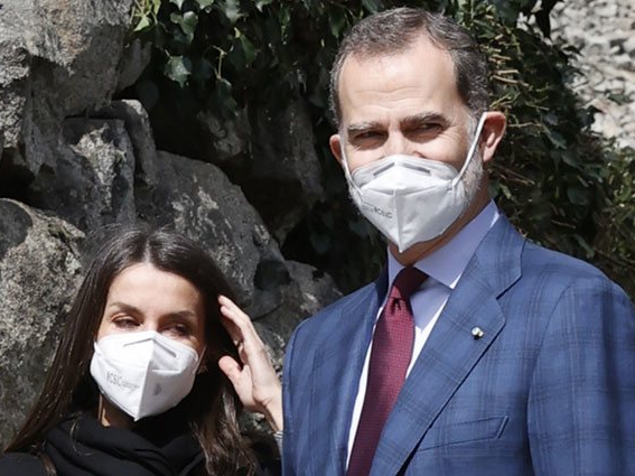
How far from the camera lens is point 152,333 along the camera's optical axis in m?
2.84

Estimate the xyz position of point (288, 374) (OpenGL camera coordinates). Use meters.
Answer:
(-0.05, -0.22, -2.58)

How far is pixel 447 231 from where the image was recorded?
2.30 m

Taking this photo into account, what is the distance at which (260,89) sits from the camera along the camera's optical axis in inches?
200

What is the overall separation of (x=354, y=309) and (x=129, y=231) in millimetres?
670

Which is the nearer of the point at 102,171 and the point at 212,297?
the point at 212,297

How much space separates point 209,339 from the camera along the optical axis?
2961 mm

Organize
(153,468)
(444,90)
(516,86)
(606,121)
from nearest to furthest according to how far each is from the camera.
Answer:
(444,90) → (153,468) → (516,86) → (606,121)

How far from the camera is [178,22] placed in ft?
15.2

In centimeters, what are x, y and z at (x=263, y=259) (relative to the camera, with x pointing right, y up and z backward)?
(-17, -7, -493)

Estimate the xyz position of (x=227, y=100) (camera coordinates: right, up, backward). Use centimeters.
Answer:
(-27, 42, -482)

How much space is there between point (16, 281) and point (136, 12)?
1077mm

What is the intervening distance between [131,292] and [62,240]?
108 centimetres

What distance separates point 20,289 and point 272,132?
1645mm

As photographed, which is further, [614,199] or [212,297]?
[614,199]

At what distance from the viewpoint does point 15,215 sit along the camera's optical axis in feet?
12.8

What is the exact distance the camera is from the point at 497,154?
19.8ft

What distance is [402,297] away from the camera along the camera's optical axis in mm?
2326

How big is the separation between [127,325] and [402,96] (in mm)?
855

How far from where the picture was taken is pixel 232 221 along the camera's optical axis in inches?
189

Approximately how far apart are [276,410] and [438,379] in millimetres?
680

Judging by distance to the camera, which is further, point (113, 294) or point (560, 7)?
point (560, 7)

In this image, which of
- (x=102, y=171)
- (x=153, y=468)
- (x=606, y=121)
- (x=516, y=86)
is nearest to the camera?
(x=153, y=468)
